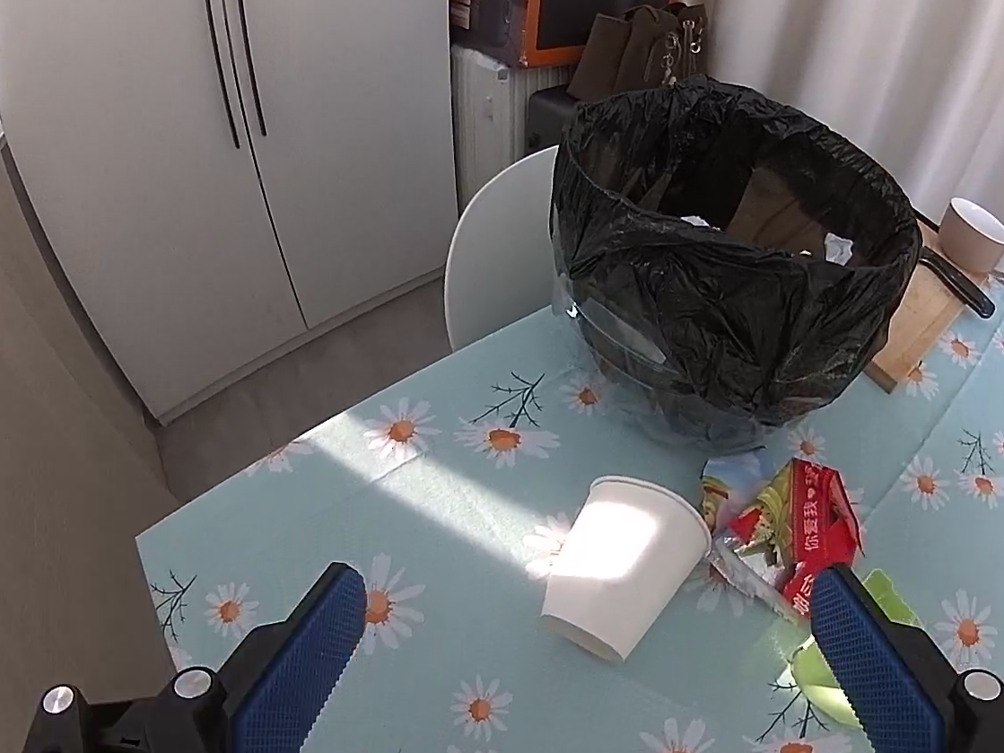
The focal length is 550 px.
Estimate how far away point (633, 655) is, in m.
0.31
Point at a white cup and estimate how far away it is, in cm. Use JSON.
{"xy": [633, 544], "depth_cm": 29.0}
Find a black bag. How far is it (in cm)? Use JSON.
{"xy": [733, 317], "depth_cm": 26.7}
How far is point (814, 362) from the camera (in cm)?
29.4
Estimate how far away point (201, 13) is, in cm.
62.9
